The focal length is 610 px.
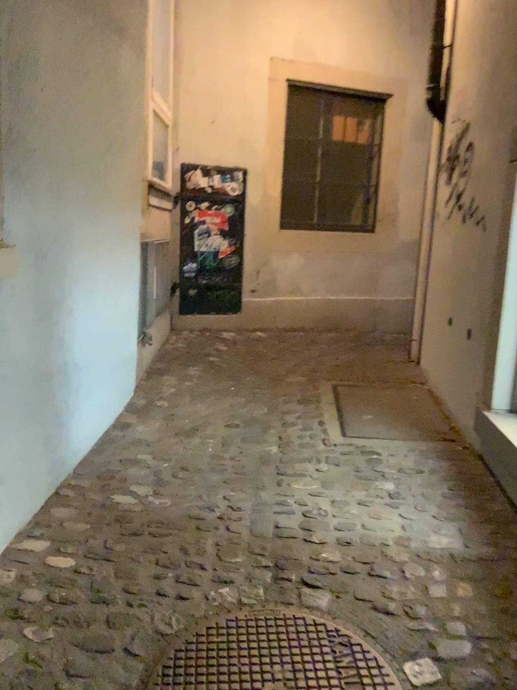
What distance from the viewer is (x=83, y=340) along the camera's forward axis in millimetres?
2786

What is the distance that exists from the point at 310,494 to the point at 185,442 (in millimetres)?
757

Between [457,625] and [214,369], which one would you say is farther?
[214,369]

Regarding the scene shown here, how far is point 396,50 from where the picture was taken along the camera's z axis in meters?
4.40

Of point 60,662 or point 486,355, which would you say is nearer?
point 60,662

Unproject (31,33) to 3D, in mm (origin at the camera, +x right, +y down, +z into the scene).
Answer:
(-779, -1069, 2085)

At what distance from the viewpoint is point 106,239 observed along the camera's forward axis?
3005mm

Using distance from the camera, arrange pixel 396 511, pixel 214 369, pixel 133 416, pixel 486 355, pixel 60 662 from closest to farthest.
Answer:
pixel 60 662
pixel 396 511
pixel 486 355
pixel 133 416
pixel 214 369

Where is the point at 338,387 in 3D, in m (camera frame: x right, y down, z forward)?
(0.53, 0.28, 4.03)

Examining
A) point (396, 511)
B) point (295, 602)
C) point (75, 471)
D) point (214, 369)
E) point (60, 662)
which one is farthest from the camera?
point (214, 369)

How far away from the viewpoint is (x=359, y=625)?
187 centimetres

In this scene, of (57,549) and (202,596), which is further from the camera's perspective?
(57,549)

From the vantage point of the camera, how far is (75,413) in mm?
2738

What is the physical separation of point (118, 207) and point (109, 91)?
0.55m

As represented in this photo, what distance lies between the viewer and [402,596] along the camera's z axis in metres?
2.00

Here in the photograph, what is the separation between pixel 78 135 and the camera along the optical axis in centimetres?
256

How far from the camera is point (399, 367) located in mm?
4482

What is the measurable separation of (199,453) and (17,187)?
1.52 meters

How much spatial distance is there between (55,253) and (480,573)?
1.95 meters

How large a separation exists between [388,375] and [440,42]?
2.15 meters

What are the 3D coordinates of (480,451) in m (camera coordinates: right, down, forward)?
(1.07, 0.51, 2.95)

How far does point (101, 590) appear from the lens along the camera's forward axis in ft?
6.46

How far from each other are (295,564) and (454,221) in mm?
2331
